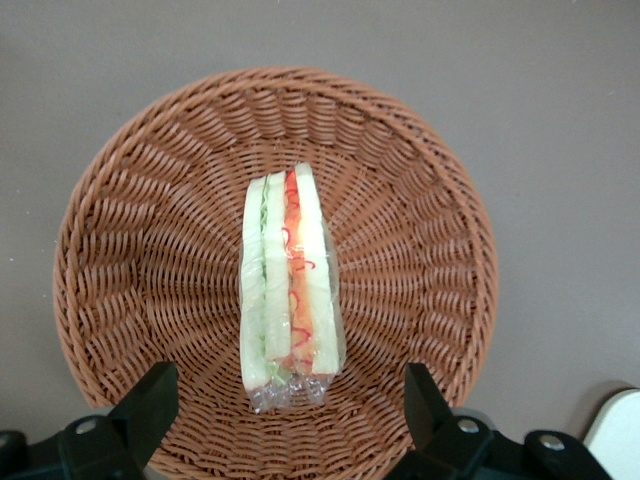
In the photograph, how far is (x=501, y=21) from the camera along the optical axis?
0.998ft

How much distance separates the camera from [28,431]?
30.5cm

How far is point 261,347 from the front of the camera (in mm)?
190

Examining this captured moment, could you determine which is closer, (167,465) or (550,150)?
(167,465)

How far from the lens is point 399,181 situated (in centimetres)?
28.5

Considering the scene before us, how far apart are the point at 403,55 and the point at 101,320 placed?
0.297 m

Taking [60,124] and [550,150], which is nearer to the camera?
[60,124]

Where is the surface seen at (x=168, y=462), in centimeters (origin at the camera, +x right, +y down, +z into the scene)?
(-10.5, 14.7, 26.1)

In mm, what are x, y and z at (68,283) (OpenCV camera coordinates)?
(-163, 25, 248)

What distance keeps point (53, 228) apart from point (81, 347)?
0.334 feet

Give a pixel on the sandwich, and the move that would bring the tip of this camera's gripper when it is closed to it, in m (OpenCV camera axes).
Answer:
(291,285), offset (-0.004, -0.031, 0.040)

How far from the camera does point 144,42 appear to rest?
0.289m

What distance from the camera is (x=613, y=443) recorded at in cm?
33.6

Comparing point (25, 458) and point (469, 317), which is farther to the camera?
point (469, 317)

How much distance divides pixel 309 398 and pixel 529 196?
0.782 feet

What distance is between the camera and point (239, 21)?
0.292 metres

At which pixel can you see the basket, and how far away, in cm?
(131, 251), 28.3 cm

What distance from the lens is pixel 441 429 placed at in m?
0.104

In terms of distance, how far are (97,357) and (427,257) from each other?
24.4cm
